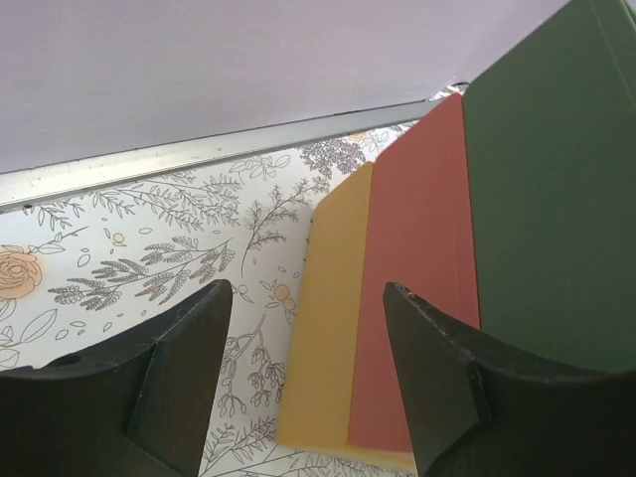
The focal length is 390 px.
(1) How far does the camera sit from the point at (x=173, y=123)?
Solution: Estimated at 279 mm.
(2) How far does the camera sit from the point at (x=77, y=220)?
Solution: Estimated at 226 mm.
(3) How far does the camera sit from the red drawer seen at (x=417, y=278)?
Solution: Estimated at 165 mm.
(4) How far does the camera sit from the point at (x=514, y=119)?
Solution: Estimated at 150 mm.
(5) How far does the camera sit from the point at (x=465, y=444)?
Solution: Estimated at 73 mm.
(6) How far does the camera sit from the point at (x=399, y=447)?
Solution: Estimated at 142 mm.
